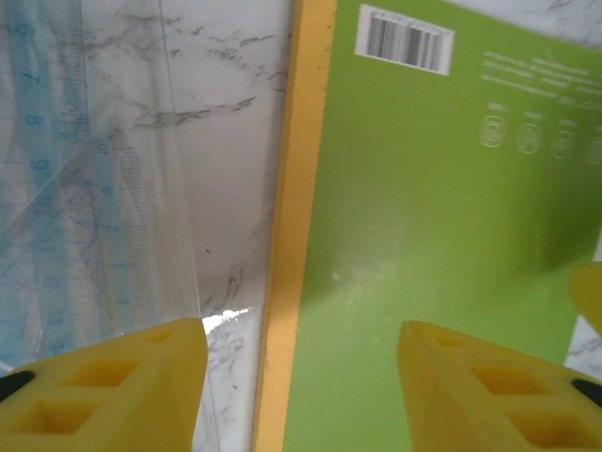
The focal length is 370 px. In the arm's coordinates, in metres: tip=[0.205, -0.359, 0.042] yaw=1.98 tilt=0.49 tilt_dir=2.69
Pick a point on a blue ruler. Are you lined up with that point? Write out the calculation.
Blue ruler: pixel (47, 188)
Where the gripper would land: (274, 304)
Gap right in the image: about -0.058 m
Gap up in the image: about 0.039 m
Image right, in the arm's axes = (cos(yaw), sin(yaw)) = (cos(1.98), sin(1.98)) = (-0.398, 0.917)
Image up, in the arm's axes = (-sin(yaw), cos(yaw)) = (-0.917, -0.398)
Move = gap right * image right + gap up * image up = -0.058 * (-0.398, 0.917) + 0.039 * (-0.917, -0.398) = (-0.013, -0.069) m
New position = tip + move = (0.205, -0.359) + (-0.013, -0.069) = (0.192, -0.428) m
Length of the move = sqrt((-0.013)^2 + (-0.069)^2) = 0.070 m
Lined up (within 0.02 m)? 0.070 >= 0.02, so no
